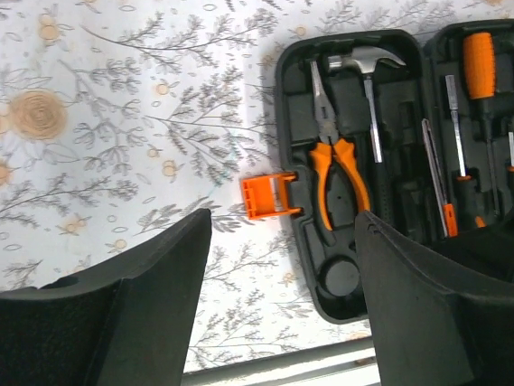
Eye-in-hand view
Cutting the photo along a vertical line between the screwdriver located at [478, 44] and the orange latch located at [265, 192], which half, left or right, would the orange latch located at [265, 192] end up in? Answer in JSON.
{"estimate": "left"}
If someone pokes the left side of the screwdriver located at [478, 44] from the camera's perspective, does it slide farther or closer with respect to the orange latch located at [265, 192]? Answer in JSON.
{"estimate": "farther"}
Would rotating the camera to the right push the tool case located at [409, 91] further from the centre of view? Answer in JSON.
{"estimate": "no"}
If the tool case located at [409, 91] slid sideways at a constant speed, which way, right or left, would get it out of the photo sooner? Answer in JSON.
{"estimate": "right"}
